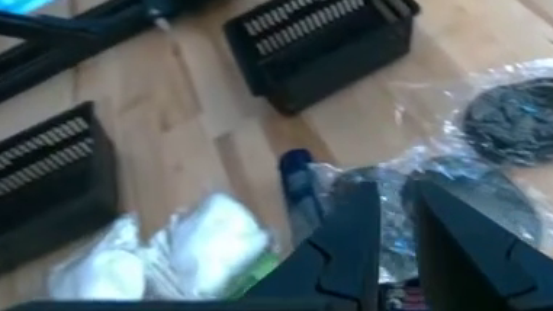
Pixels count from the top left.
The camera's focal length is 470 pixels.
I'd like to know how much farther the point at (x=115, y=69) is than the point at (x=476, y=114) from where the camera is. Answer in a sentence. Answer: Compared with the point at (x=476, y=114), the point at (x=115, y=69) is farther from the lens by 9.3 inches.
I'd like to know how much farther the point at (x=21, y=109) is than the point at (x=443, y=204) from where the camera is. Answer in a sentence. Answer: Compared with the point at (x=443, y=204), the point at (x=21, y=109) is farther from the lens by 19.8 inches.
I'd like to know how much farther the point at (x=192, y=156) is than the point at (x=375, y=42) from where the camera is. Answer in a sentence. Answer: Compared with the point at (x=375, y=42), the point at (x=192, y=156) is farther from the lens by 2.5 inches.
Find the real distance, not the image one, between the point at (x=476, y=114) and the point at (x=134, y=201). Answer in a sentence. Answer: Taking depth into account, the point at (x=476, y=114) and the point at (x=134, y=201) are 11.8 inches apart.
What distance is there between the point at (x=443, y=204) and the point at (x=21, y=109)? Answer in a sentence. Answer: From the point at (x=443, y=204) to the point at (x=21, y=109) it is 23.6 inches.
